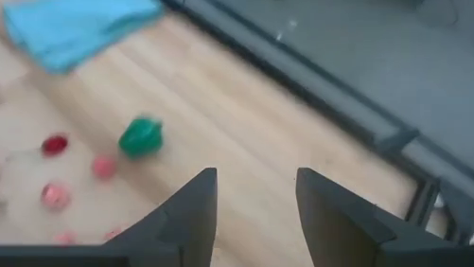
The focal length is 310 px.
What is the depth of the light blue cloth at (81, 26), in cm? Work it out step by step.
True size ~ 23.6 cm
Opposite edges: (15, 43), (161, 7)
Size in pixels = sqrt((161 - 15)**2 + (43 - 7)**2) = 150 px
Distance from the camera = focal length * true size / size in pixels = 310 * 23.6 / 150 = 48.8 cm
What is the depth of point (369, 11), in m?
2.249
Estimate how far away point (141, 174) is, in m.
0.391
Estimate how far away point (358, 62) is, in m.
1.928
